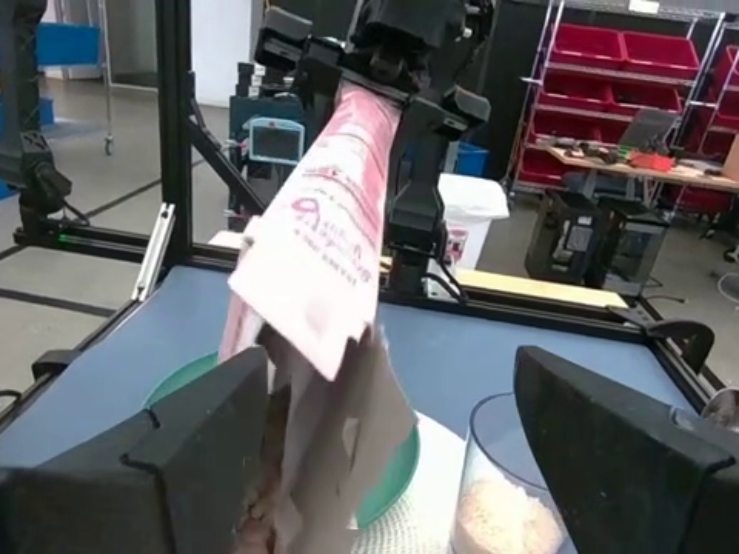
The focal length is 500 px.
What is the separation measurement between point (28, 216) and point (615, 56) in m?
4.21

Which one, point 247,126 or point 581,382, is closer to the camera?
point 581,382

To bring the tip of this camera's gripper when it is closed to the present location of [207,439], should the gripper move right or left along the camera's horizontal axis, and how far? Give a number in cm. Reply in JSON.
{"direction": "left", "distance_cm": 2.8}

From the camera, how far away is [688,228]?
15.515 feet

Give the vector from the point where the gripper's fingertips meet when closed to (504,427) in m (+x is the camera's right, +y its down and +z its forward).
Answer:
(0.087, 0.084, 0.230)

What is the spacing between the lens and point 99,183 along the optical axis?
3.54m

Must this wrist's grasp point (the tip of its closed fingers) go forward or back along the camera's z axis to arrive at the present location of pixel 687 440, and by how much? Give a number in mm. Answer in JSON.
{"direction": "back", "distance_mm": 45}

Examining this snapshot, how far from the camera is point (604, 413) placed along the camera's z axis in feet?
0.25

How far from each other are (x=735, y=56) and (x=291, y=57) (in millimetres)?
5069

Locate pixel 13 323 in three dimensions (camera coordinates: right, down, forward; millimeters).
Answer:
(-1499, 197, 1955)

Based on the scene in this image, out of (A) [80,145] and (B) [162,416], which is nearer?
(B) [162,416]

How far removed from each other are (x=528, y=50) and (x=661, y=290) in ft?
6.57

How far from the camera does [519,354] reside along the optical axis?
0.348 ft

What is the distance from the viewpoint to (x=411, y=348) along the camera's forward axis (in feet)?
2.15

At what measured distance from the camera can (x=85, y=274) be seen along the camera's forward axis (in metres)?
2.43

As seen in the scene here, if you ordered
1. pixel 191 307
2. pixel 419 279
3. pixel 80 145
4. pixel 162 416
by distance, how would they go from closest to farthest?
pixel 162 416 → pixel 191 307 → pixel 419 279 → pixel 80 145

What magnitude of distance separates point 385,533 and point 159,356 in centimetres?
32.4

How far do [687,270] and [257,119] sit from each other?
3.22 m

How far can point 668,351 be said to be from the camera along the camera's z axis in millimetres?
709

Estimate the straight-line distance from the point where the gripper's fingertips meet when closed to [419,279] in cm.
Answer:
65.9

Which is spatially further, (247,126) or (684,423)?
(247,126)

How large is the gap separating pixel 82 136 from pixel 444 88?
5371 mm

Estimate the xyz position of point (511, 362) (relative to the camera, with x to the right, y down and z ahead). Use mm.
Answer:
(187, 113, 658)

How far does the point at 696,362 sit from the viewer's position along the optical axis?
75.1 centimetres

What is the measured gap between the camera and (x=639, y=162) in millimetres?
2926

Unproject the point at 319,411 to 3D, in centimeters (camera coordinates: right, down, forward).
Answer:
(-1.5, 4.0, 14.4)

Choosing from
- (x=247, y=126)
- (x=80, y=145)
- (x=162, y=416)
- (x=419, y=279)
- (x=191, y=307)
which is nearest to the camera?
(x=162, y=416)
